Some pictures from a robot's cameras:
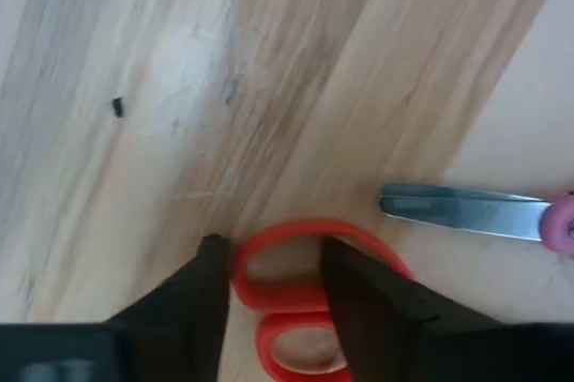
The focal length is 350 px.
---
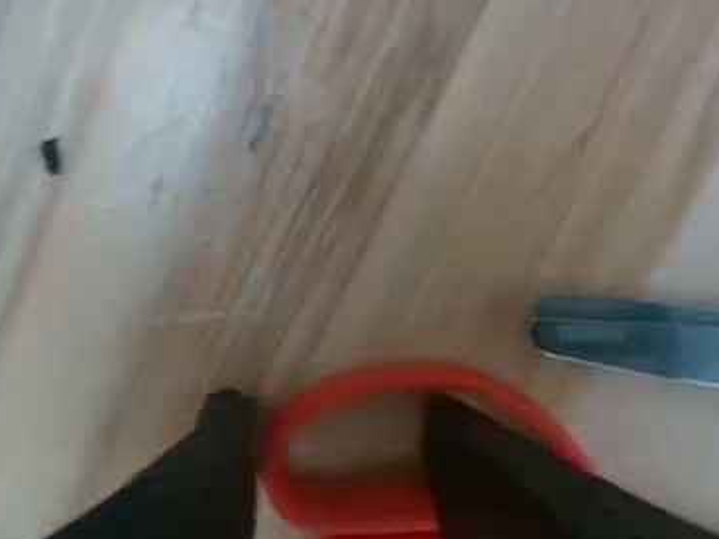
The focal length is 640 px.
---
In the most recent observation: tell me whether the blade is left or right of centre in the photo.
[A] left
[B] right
B
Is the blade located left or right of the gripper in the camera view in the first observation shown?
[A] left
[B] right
B
